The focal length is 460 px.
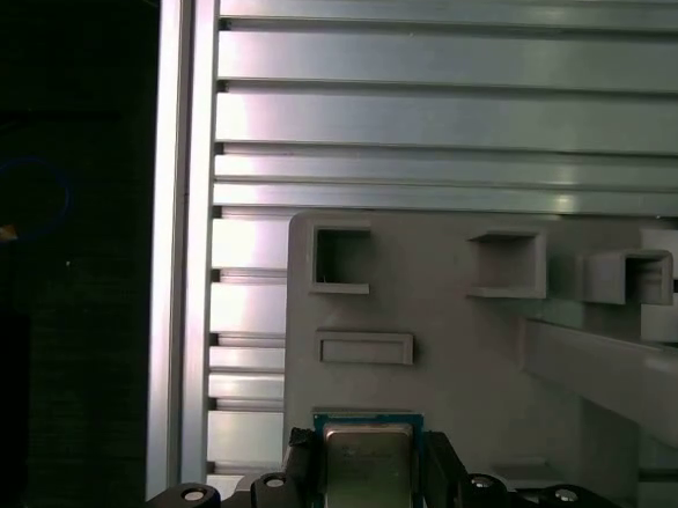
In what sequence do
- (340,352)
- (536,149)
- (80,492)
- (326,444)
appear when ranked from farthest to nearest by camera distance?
(80,492) > (536,149) > (340,352) > (326,444)

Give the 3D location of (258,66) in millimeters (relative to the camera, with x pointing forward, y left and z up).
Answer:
(292, 51, 118)

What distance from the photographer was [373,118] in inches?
11.42

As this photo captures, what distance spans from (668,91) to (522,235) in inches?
5.99

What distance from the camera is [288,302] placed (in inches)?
10.97

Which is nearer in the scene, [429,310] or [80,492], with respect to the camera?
[429,310]

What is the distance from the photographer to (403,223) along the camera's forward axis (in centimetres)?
28.0

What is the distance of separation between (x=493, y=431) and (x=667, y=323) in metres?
0.131

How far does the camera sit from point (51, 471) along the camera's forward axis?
1.114m

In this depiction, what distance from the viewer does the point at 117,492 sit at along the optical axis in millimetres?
1114

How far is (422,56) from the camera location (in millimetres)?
292

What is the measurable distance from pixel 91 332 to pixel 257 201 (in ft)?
3.415

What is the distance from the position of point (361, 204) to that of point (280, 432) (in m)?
0.151

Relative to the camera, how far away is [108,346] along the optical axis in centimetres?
113.0

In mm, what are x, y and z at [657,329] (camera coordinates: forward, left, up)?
(283, -202, -48)

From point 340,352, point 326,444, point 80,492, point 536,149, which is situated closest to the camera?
point 326,444

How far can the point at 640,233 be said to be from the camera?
283mm

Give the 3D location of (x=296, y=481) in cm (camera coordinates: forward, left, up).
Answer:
(11.3, 1.1, -5.7)

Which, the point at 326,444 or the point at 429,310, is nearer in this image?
the point at 326,444

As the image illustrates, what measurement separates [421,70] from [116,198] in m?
1.053

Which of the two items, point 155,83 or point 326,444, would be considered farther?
point 155,83

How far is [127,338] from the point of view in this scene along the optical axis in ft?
3.712

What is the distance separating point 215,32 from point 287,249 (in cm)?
14.5
